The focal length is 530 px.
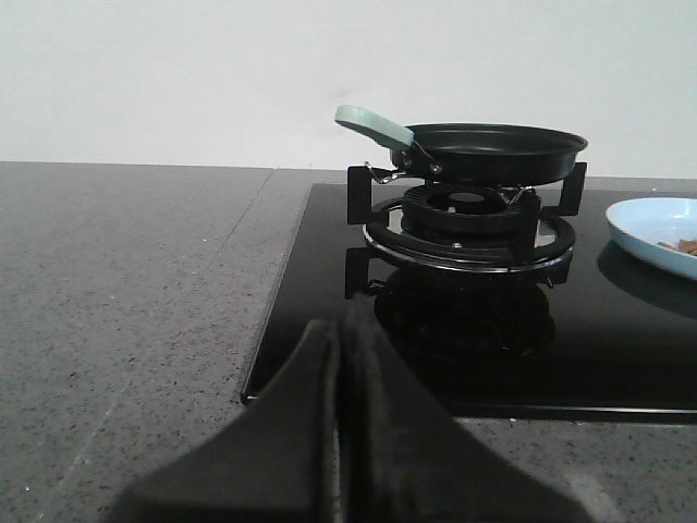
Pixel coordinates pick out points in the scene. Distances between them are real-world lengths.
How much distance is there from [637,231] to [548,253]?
125 mm

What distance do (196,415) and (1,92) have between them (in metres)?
0.655

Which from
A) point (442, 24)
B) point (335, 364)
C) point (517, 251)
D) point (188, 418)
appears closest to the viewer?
point (335, 364)

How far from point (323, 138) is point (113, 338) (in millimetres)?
466

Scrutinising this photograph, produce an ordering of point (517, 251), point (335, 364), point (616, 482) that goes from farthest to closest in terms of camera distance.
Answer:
point (517, 251), point (616, 482), point (335, 364)

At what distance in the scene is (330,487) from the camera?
70mm

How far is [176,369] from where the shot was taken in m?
0.282

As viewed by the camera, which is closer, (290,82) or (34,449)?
(34,449)

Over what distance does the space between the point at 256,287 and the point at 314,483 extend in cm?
32.4

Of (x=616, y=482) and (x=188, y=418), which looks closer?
(x=616, y=482)

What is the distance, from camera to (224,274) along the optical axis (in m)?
0.400

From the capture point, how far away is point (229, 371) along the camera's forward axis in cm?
28.1

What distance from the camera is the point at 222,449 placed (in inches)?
2.65

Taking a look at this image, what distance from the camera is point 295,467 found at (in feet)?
0.206

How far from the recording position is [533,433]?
23.9 cm

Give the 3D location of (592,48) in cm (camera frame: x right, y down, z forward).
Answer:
(30.5, -23.6, 67.4)

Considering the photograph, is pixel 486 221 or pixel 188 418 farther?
pixel 486 221

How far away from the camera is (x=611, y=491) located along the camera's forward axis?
209mm

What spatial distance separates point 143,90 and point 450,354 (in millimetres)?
580

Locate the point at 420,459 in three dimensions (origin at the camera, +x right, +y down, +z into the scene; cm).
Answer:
(0.9, 2.7, 6.6)

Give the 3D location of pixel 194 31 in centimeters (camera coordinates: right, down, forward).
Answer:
(-19.4, -25.8, 67.4)

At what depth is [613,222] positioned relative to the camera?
1.432 ft

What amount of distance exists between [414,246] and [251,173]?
36.1 centimetres
